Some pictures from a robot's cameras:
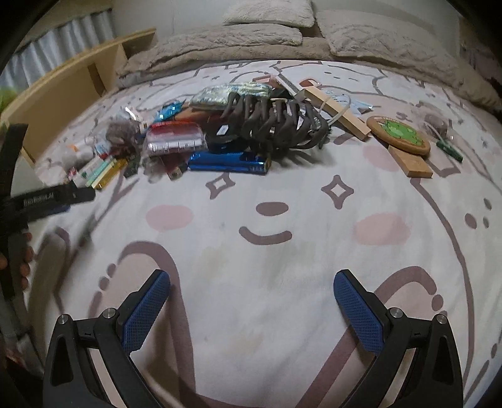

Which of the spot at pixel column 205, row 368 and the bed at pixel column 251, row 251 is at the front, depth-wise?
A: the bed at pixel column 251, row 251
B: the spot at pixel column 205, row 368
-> B
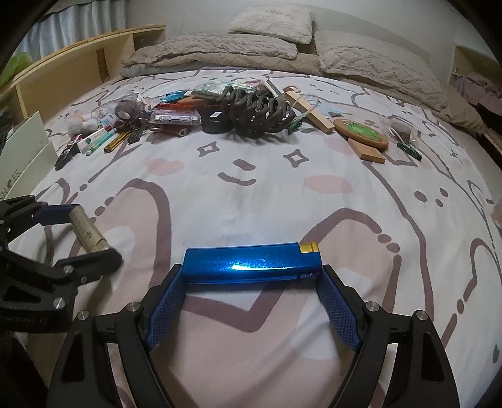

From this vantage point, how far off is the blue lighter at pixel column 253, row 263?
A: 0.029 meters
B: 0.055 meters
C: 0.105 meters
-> C
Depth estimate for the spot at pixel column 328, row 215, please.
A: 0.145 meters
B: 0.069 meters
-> A
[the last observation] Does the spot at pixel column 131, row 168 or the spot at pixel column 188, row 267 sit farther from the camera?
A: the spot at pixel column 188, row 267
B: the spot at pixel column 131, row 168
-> B
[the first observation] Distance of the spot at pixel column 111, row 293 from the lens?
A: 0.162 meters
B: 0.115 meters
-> B
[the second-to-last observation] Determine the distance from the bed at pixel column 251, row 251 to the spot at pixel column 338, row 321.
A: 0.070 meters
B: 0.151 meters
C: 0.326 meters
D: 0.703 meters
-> A
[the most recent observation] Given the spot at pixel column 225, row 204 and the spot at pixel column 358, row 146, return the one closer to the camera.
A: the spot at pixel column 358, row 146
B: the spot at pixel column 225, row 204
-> B
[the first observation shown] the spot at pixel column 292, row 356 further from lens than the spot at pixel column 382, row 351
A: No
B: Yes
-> B
